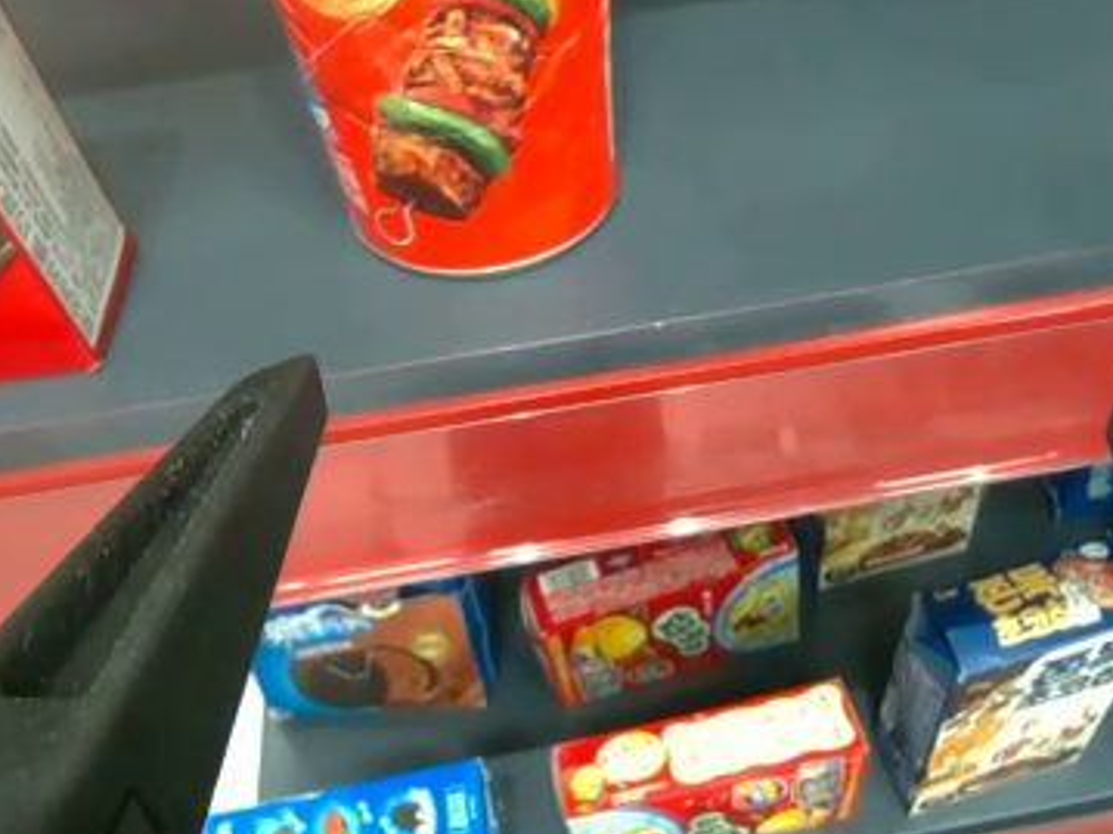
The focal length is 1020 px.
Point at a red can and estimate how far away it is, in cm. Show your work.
Location: (435, 60)
Opposite edges: (309, 84), (609, 72)
Apparent size = √((609 - 309)² + (84 - 72)²) = 300 px
Real size ≈ 6.2 cm
Depth = focal length × real size / apparent size = 1020 × 6.2 / 300 = 21.1 cm
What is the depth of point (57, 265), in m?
0.21
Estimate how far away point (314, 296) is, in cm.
23.4
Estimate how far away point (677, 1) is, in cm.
30.2
